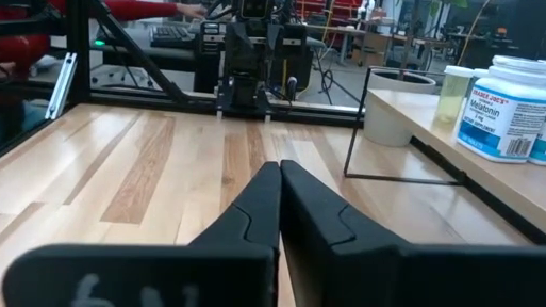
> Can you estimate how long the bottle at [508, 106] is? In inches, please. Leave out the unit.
3.6
